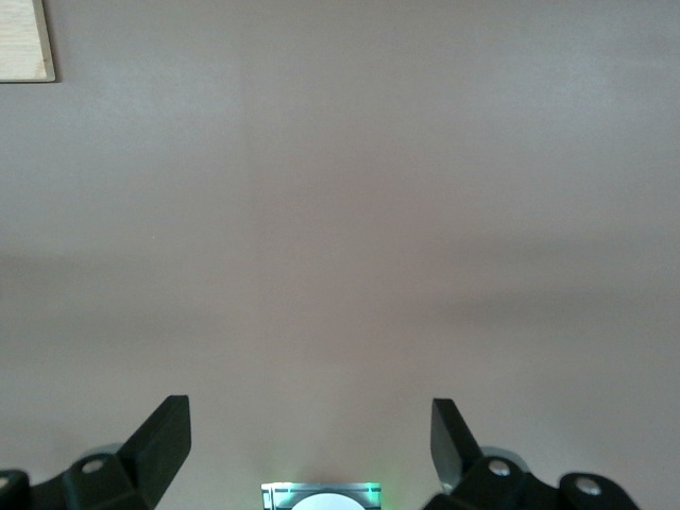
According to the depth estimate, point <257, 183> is 21.6 in from the camera.
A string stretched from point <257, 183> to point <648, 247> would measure 21.4 in.
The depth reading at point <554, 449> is 25.4 in.
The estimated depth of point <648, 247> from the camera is 22.1 in.
